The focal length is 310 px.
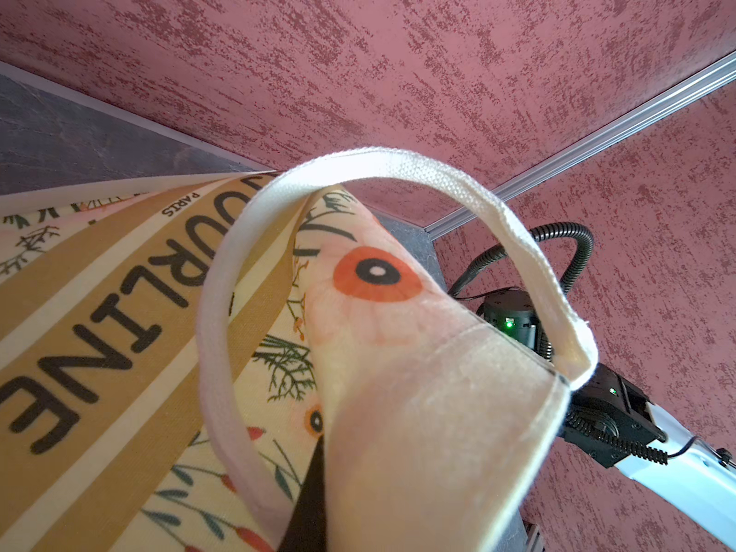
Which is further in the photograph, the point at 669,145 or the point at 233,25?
the point at 669,145

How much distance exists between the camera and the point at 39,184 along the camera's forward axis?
0.247 m

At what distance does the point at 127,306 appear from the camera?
0.427ft

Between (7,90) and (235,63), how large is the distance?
207 mm

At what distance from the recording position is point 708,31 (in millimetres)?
525

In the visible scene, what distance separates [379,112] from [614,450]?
46.6cm

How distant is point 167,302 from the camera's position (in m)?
0.135

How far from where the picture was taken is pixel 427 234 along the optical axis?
0.897 m

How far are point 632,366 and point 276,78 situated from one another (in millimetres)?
831

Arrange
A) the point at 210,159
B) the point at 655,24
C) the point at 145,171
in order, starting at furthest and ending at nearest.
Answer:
the point at 655,24 → the point at 210,159 → the point at 145,171

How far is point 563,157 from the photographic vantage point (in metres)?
0.757

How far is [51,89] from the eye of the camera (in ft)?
0.916

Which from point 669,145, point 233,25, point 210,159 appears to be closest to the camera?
point 233,25

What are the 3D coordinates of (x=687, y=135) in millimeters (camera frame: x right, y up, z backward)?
(620, 258, -656)

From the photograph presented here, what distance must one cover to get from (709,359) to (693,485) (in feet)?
1.516

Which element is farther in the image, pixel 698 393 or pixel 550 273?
pixel 698 393

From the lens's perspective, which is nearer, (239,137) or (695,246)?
(239,137)

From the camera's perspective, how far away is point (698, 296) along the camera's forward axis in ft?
2.087

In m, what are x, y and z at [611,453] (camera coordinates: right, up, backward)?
(0.226, -0.155, -0.310)

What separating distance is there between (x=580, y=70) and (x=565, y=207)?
0.327m

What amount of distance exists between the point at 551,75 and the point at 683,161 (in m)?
0.373

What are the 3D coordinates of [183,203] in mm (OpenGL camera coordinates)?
(-101, 37, -160)

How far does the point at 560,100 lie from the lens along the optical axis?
574 mm
